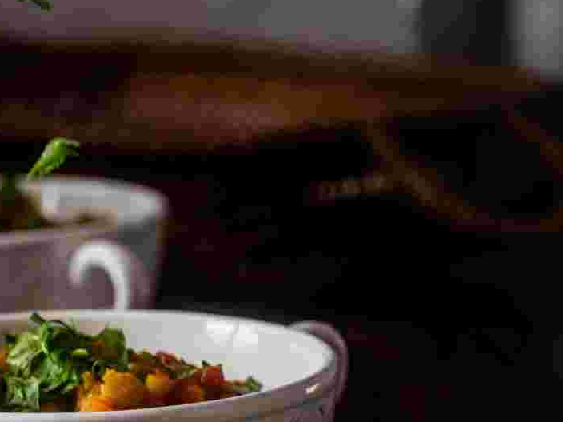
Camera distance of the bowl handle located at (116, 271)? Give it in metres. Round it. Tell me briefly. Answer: The bowl handle located at (116, 271) appears at a camera distance of 0.89 m.
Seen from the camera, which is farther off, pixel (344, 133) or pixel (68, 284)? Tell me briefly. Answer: Out of pixel (344, 133) and pixel (68, 284), the one further from the camera is pixel (344, 133).
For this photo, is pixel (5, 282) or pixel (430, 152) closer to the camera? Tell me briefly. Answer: Of pixel (5, 282) and pixel (430, 152), nearest the camera position is pixel (5, 282).
